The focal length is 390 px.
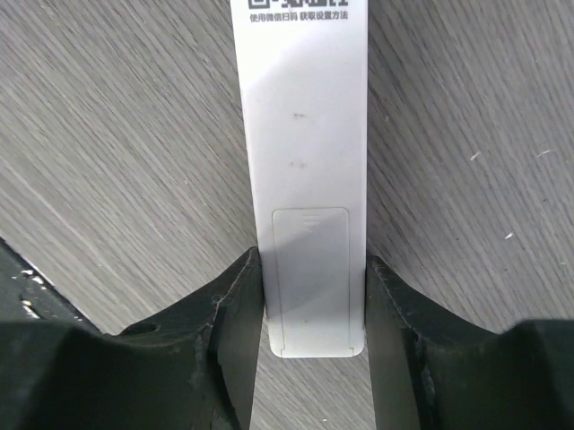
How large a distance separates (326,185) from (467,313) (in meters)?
0.088

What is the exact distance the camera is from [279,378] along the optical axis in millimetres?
181

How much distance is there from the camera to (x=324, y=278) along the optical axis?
0.418ft

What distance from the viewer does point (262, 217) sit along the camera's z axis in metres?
0.122

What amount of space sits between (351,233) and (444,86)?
0.055m

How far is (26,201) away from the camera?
159 mm

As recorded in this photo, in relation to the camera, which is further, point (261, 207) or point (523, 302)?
point (523, 302)

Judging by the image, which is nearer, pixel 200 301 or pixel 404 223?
pixel 200 301

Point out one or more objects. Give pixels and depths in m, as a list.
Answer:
- face-down white remote [302,116]: 0.108 m

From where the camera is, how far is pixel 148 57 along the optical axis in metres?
0.130

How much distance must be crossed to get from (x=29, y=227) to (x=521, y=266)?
19.5cm

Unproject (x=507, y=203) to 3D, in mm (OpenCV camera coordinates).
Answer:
(78, -4, 131)

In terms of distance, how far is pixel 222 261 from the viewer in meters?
0.158

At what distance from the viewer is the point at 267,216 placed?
0.398ft

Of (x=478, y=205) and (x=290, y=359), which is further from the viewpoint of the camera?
(x=290, y=359)

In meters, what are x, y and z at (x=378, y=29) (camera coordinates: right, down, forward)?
(0.028, -0.056, 0.115)

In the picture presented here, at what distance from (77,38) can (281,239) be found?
92 millimetres

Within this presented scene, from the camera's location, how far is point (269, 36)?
10.0 centimetres
